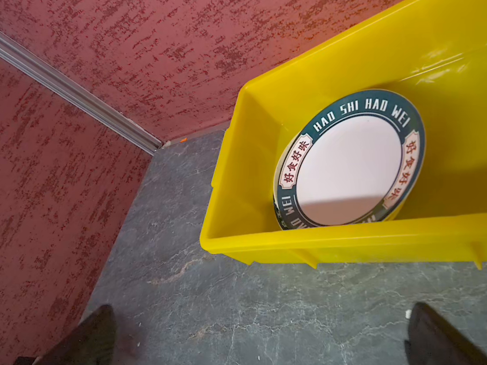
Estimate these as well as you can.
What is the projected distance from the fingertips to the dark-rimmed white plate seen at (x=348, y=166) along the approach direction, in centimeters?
23.1 cm
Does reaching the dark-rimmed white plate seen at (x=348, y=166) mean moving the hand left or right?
right
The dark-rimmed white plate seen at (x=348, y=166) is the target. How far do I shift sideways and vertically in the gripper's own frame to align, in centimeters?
right 9.9 cm / down 7.0 cm
